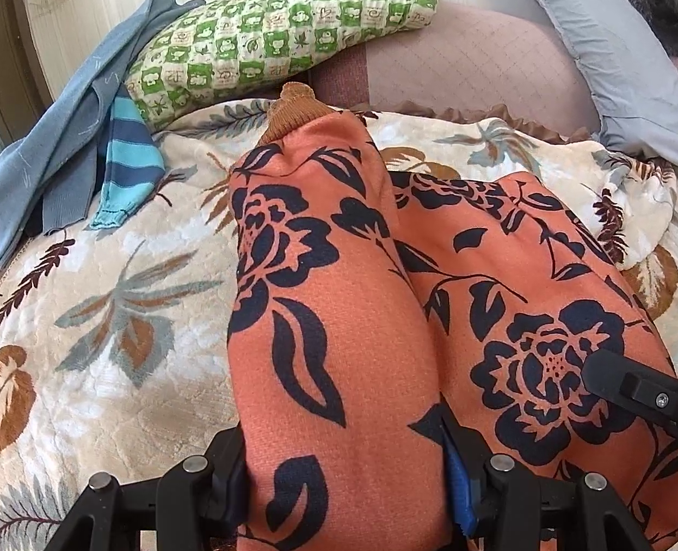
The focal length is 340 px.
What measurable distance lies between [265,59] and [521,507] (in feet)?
1.724

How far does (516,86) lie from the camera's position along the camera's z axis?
0.465 m

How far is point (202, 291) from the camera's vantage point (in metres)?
0.247

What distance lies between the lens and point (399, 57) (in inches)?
18.23

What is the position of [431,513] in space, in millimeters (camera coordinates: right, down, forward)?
(24, 61, 68)

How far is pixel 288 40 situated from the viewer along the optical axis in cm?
39.0

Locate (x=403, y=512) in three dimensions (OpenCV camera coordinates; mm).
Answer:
(16, 58, 66)

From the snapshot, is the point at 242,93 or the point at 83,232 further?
the point at 242,93

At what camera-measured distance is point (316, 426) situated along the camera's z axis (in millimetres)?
75

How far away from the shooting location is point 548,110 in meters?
0.481

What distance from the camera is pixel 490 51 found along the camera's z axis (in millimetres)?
442

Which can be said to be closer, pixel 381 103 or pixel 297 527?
pixel 297 527

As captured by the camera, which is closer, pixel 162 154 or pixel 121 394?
pixel 121 394

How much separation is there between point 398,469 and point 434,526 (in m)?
0.021

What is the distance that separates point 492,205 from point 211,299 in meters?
0.204

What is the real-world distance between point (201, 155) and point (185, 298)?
208mm

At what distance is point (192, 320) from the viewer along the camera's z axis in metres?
0.228

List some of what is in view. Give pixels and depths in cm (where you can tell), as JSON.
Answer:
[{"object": "cream leaf-print blanket", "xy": [90, 320], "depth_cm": 23.2}, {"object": "green checked pillow", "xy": [281, 31], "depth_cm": 38.0}, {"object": "grey-blue pillow", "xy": [612, 48]}, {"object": "pink cushion", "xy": [471, 64], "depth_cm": 45.5}]
